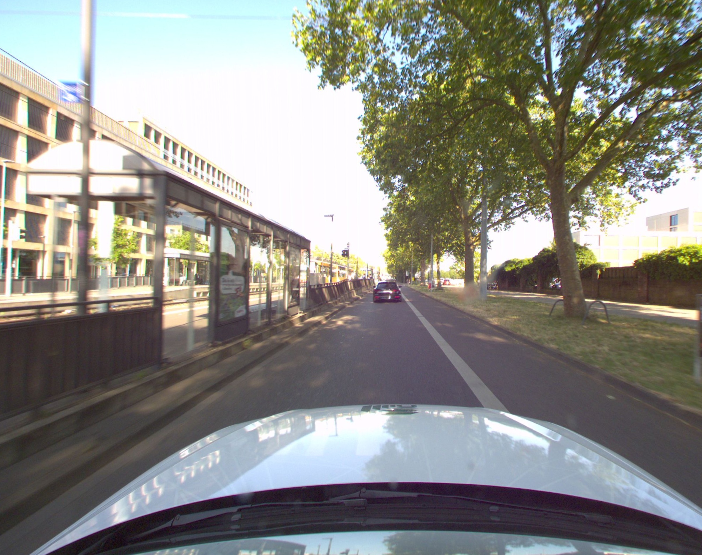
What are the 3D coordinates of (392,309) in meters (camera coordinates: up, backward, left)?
(-1.52, -16.41, -2.12)

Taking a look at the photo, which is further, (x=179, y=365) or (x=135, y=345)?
(x=179, y=365)

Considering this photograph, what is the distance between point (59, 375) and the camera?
11.2 ft

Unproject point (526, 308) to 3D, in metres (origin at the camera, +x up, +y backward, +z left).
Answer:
(-1.43, -15.03, -8.21)

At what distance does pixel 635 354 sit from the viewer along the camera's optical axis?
5.70 metres

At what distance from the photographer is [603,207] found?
78.1ft

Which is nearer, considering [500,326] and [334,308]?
[500,326]

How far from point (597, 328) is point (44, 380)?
432 inches

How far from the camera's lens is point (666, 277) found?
671 inches

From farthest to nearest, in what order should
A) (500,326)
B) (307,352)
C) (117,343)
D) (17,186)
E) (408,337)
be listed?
(17,186)
(500,326)
(408,337)
(307,352)
(117,343)

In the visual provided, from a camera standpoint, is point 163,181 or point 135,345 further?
point 163,181

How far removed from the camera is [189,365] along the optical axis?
517cm

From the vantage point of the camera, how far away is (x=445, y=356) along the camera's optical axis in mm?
6312

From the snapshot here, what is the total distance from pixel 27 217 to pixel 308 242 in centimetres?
3926

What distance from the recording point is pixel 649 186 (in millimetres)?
15408

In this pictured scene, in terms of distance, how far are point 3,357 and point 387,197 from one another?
427 inches

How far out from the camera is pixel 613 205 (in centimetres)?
2219

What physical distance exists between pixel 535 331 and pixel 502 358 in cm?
285

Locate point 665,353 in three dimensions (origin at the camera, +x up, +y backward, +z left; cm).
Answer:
(-138, -569, -579)

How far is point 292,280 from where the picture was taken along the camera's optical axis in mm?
10832

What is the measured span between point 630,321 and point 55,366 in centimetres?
1364

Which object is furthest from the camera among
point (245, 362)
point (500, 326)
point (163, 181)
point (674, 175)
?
point (674, 175)

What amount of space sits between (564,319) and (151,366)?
36.6 ft
